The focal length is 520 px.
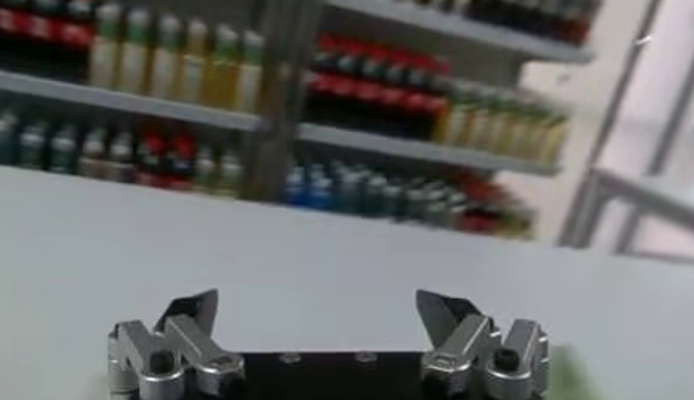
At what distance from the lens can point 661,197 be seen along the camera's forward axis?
1.386 m

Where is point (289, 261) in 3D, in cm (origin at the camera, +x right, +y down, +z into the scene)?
(-5.3, 5.4, 46.9)

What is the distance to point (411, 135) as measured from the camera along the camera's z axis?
154.4 centimetres

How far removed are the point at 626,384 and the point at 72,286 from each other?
43.2 centimetres

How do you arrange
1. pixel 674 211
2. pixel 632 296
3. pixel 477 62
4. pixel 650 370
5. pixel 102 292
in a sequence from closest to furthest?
pixel 102 292, pixel 650 370, pixel 632 296, pixel 674 211, pixel 477 62

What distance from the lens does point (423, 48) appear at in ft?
5.794

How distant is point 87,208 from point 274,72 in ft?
2.968

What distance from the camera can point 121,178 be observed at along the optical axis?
128.4 centimetres

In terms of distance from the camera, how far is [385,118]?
151.5 cm

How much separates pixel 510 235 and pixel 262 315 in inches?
58.52

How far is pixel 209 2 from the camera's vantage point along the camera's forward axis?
149.6 cm

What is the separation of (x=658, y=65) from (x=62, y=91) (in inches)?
97.92

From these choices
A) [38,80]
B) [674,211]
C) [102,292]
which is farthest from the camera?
[674,211]

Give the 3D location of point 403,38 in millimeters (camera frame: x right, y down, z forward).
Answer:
(180, -527, 1725)

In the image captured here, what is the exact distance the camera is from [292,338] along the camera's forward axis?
365 millimetres

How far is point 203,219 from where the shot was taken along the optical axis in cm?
49.7

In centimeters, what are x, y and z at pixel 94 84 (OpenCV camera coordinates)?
(-61.7, -27.9, 120.1)

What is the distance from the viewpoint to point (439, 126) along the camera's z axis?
5.152 feet

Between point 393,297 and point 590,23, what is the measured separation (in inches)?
58.17

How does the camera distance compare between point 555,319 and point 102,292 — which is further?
point 555,319

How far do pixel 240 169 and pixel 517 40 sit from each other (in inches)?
33.92

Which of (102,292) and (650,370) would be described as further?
(650,370)
